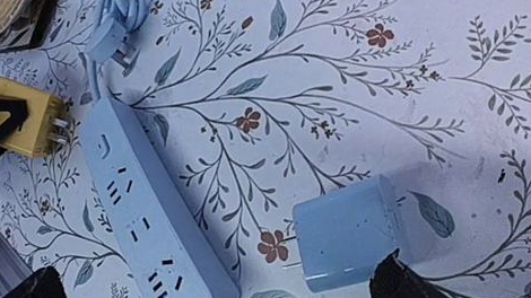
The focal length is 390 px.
[request] Is the claim 'the light-blue plug located at (x=347, y=233) is nearer the camera than the socket located at (x=151, y=215)' true?
[reply] yes
[request] Project the centers of the socket located at (x=151, y=215) and the light-blue plug located at (x=347, y=233) onto the image's horizontal axis. Which end of the resulting interval, left or right, comes from the light-blue plug located at (x=347, y=233)?
[reply] right
[request] Should a gripper that must stay clear of the socket located at (x=151, y=215) avoid moving left from the light-blue plug located at (x=347, y=233), as seen by the camera?
[reply] yes
[request] With a depth crop keeping only points closer than some threshold, which of the light-blue plug located at (x=347, y=233) or the socket located at (x=151, y=215) could be kept while the other is removed?
[reply] the light-blue plug
